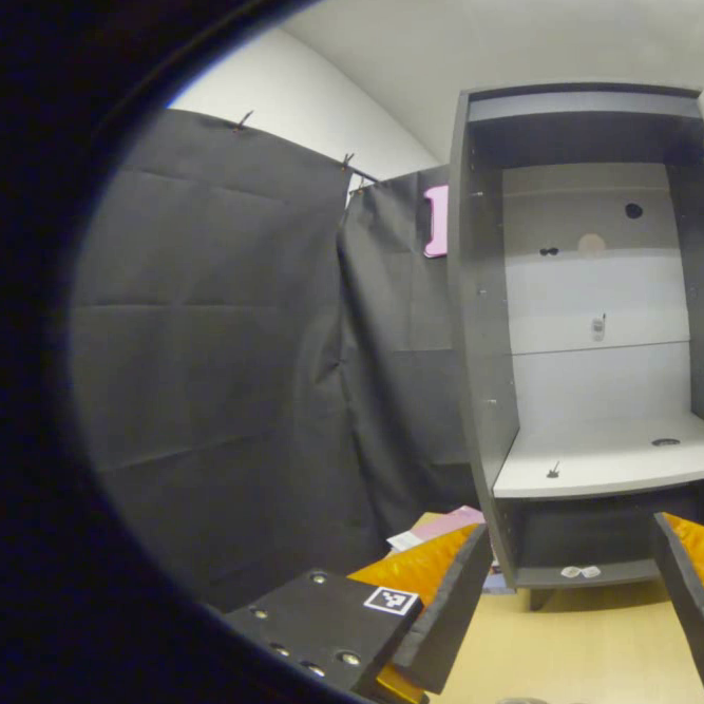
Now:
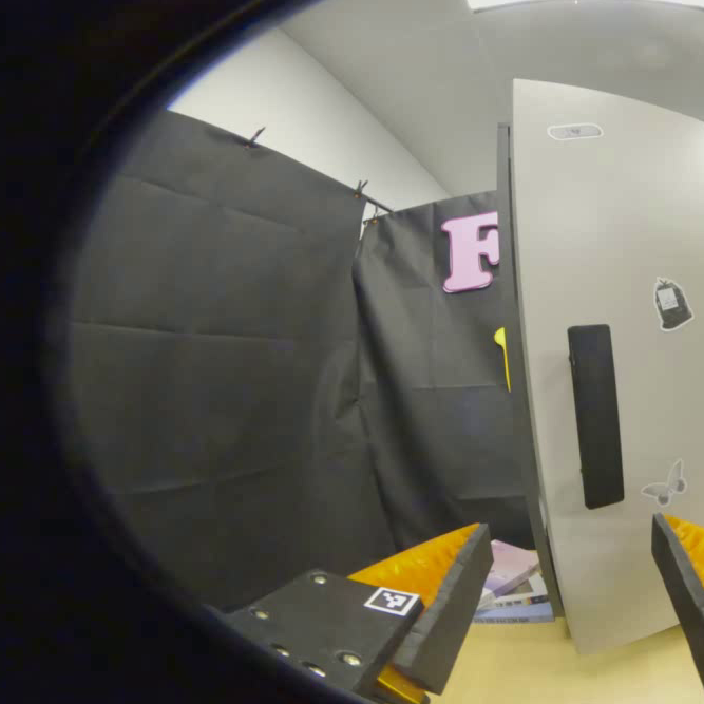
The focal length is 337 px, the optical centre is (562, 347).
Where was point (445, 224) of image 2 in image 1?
[428, 191]
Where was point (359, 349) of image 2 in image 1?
[341, 316]
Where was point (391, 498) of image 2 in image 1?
[370, 463]
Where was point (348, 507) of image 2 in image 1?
[328, 471]
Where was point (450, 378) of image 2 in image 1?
[428, 342]
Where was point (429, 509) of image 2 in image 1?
[406, 474]
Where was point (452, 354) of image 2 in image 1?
[430, 317]
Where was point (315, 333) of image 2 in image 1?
[298, 300]
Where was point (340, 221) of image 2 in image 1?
[326, 192]
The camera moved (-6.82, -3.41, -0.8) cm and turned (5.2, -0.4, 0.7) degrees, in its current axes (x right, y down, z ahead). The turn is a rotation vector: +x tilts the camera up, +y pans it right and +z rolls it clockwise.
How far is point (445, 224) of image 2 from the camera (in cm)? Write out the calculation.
Same point in image 1: (428, 191)
Lens distortion: too large to triangulate
Estimated depth: about 126.0 cm
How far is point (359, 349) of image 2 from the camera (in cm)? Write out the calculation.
Same point in image 1: (341, 316)
Lens distortion: too large to triangulate
Estimated depth: about 104.7 cm
